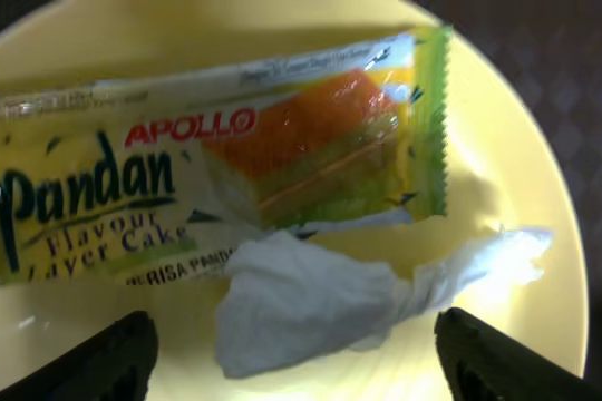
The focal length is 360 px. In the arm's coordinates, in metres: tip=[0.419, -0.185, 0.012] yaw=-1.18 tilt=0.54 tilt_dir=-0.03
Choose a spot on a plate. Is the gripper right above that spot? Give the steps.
Plate: at (94, 39)
Where the gripper would land: (290, 329)
Offset right in the image: about -0.050 m
Offset up in the image: about 0.073 m
Image right, in the arm's axes = (cos(yaw), sin(yaw)) = (cos(-1.18), sin(-1.18)) = (0.381, -0.925)
Image up, in the arm's axes = (-sin(yaw), cos(yaw)) = (0.925, 0.381)
Move = offset right * image right + offset up * image up = -0.050 * (0.381, -0.925) + 0.073 * (0.925, 0.381) = (0.048, 0.074) m
New position = tip + move = (0.419, -0.185) + (0.048, 0.074) = (0.467, -0.111) m
Distance to move = sqrt(0.048^2 + 0.074^2) = 0.088 m
Lined up (within 0.02 m)? 0.088 >= 0.02, so no
